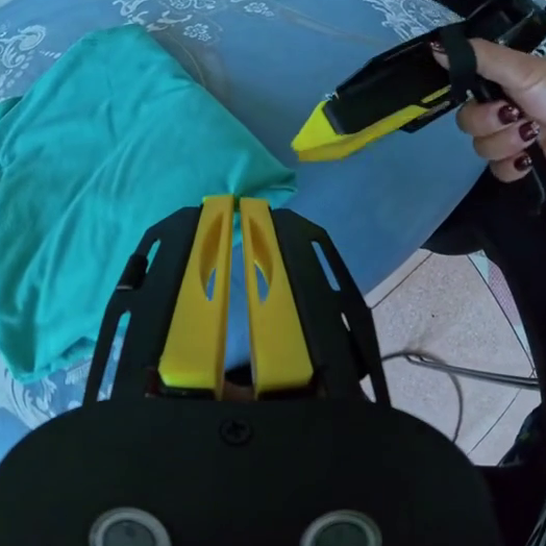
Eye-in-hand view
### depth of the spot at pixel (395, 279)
That's 120.0 centimeters.

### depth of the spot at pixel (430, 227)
That's 43.8 centimeters.

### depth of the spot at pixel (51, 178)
That's 35.3 centimeters.

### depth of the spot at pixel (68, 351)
That's 32.9 centimeters.

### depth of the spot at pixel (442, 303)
That's 123.5 centimeters.

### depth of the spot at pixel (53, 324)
That's 31.1 centimeters.

